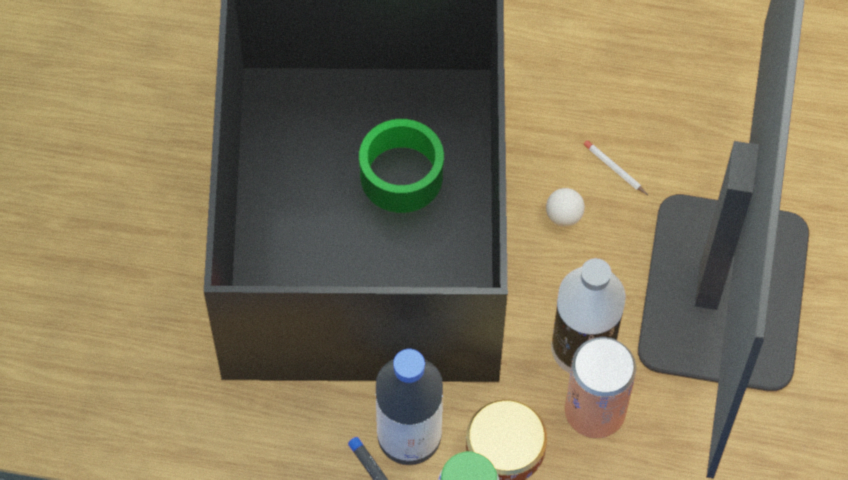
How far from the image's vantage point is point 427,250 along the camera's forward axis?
2.336m

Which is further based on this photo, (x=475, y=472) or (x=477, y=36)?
(x=477, y=36)

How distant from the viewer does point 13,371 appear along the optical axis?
2.270 m

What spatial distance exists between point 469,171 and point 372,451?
0.354 meters

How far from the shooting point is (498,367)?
223.1 centimetres

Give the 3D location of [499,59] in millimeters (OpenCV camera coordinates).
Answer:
(79, -189, 2195)

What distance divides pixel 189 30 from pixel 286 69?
5.05 inches

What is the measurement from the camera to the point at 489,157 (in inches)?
94.12

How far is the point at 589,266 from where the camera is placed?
2.125 m

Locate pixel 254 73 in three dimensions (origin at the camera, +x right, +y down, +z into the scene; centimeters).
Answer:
(-19.7, -19.3, 244.0)

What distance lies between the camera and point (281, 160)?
2.388 m

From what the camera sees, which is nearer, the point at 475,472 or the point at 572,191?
the point at 475,472

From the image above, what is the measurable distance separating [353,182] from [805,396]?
555mm

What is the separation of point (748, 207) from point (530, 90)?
0.412 m

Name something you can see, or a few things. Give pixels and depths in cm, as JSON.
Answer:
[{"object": "pencil", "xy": [614, 166], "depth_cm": 238.1}, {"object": "monitor", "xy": [747, 232], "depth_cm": 206.2}]

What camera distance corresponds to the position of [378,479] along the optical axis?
220.2 centimetres

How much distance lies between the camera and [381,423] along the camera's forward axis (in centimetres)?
215.9
